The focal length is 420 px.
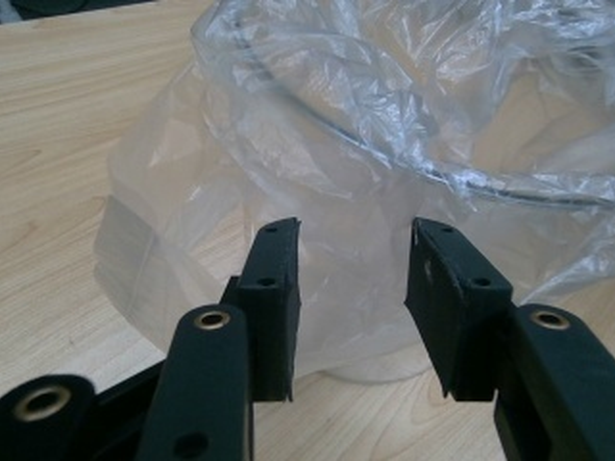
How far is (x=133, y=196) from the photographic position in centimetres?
27.6

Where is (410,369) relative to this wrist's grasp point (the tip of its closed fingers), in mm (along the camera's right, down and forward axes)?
(47, 71, 120)

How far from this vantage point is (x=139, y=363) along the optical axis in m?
0.213

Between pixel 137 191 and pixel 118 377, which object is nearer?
pixel 118 377

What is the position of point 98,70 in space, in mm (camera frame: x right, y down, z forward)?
(-178, -137, 356)

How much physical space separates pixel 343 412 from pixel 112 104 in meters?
0.285

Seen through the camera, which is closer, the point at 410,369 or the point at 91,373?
the point at 91,373

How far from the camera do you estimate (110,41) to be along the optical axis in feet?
1.268

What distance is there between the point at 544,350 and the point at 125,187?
275 millimetres

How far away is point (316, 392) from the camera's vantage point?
0.218 metres

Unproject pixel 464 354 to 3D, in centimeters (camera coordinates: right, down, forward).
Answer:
(2.8, 2.2, 7.4)

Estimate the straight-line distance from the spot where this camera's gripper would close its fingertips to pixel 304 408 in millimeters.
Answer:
130

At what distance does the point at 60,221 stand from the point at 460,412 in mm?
259

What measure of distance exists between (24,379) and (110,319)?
0.045m

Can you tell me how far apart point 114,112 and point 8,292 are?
0.163 m

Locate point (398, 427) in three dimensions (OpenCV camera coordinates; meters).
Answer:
(0.047, 0.102, 0.214)

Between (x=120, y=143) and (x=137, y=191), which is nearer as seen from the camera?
(x=137, y=191)

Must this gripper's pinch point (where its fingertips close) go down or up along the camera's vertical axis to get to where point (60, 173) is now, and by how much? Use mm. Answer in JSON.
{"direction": "up", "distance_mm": 46}

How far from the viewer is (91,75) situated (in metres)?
0.350

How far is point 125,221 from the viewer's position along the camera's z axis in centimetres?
26.3

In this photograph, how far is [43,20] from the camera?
39.0cm

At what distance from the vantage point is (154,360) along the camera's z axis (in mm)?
216

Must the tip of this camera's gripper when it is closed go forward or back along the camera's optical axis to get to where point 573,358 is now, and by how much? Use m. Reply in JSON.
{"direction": "back", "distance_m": 0.056}

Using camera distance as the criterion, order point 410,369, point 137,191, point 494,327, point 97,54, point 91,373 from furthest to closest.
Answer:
1. point 97,54
2. point 137,191
3. point 410,369
4. point 91,373
5. point 494,327

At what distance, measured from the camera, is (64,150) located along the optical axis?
0.964ft

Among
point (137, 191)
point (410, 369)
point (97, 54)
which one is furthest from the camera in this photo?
point (97, 54)

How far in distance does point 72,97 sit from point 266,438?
294mm
